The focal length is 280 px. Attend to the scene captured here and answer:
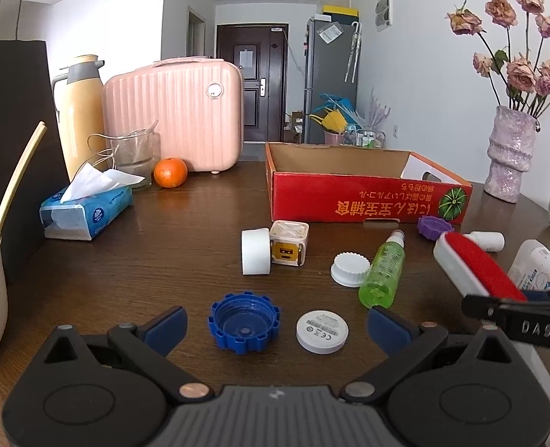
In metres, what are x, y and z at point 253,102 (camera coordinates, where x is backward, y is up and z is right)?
(-4.451, 2.040, -0.367)

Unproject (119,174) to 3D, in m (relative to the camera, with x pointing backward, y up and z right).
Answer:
(-0.401, 0.081, -0.249)

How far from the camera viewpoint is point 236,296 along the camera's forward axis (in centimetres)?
22.2

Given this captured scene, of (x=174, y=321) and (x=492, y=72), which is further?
(x=492, y=72)

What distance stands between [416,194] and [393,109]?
5.900ft

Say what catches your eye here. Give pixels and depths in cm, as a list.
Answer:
- flat white disc (322, 331): 20.3 cm
- pink case (173, 114): 50.8 cm
- white fluted lid (350, 269): 26.6 cm
- green spray bottle (384, 272): 23.8 cm
- blue ridged cap (245, 328): 20.9 cm
- small cream cube (289, 242): 28.5 cm

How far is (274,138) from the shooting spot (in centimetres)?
472.9

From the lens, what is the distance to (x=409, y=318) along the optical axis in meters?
0.224

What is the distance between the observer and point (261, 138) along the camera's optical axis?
4.737 metres

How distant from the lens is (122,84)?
1.535ft

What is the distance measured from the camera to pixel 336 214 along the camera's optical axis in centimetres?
38.3

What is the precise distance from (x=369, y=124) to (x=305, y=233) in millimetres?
2443

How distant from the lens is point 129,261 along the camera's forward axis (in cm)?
29.2

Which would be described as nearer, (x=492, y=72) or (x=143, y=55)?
(x=492, y=72)

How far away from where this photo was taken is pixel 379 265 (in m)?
0.248

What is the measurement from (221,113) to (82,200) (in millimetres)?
308

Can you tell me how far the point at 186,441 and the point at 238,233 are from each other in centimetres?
32.2
